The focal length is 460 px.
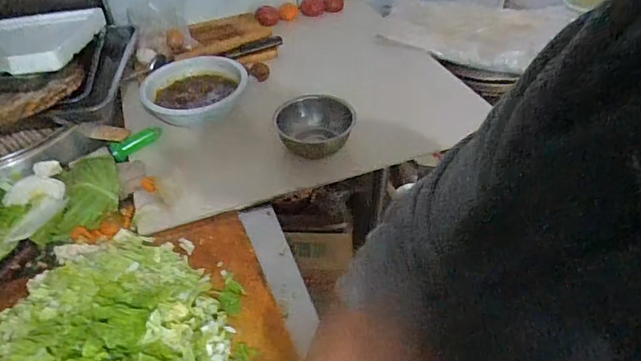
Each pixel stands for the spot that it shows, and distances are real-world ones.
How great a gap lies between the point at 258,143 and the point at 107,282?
55.4cm

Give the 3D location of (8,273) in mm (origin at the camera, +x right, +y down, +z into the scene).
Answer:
(-527, 157, 756)

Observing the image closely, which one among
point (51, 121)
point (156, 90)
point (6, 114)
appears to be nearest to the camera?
point (6, 114)

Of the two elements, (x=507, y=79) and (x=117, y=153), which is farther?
(x=507, y=79)

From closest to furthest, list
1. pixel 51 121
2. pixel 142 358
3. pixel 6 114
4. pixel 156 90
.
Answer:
pixel 142 358
pixel 6 114
pixel 51 121
pixel 156 90

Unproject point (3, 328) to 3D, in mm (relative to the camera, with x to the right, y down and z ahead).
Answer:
(-464, 216, 652)

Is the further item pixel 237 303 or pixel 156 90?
pixel 156 90

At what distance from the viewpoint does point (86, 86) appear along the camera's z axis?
3.439 ft

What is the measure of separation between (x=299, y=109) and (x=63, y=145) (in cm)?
53.2

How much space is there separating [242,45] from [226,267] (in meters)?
0.835

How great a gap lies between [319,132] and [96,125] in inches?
20.07

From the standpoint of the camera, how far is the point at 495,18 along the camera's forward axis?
1.377m

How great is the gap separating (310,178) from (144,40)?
64.0 centimetres

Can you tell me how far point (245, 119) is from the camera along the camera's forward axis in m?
1.086

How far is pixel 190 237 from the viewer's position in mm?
805

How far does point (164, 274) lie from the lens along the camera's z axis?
2.336ft

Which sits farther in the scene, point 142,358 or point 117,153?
point 117,153

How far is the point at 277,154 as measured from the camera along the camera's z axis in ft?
3.784

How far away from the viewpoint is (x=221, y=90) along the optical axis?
1.209 m

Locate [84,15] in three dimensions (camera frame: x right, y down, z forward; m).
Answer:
(-0.583, -0.406, 1.112)

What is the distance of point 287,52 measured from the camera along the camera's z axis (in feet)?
4.548

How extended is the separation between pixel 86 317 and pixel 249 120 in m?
0.612

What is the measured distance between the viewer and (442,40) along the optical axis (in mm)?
1323
